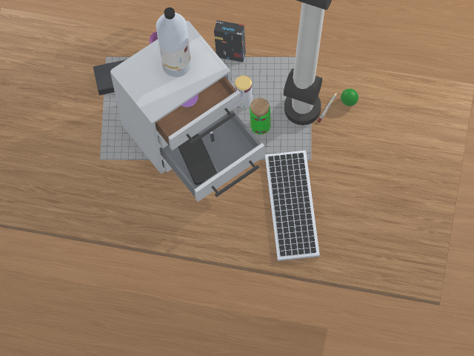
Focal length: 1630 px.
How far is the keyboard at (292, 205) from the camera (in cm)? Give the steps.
True span: about 12.9 cm
Edges: (271, 208), (312, 203)
Apparent span = sqrt((312 - 271)^2 + (208 - 203)^2) = 41 px
Depth = focal length * true span / apparent span = 1630 * 12.9 / 41 = 512.9 cm
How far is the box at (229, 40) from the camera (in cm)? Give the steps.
True span: about 9.7 cm
Edges: (215, 38), (244, 43)
Apparent span = sqrt((244 - 215)^2 + (43 - 38)^2) = 29 px
Depth = focal length * true span / apparent span = 1630 * 9.7 / 29 = 545.2 cm
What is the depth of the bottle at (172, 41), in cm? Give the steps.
True span: about 8.8 cm
Edges: (158, 44), (188, 39)
Apparent span = sqrt((188 - 158)^2 + (44 - 39)^2) = 30 px
Depth = focal length * true span / apparent span = 1630 * 8.8 / 30 = 478.1 cm
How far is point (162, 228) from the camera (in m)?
5.057
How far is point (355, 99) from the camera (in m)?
5.168
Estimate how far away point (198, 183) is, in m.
4.994
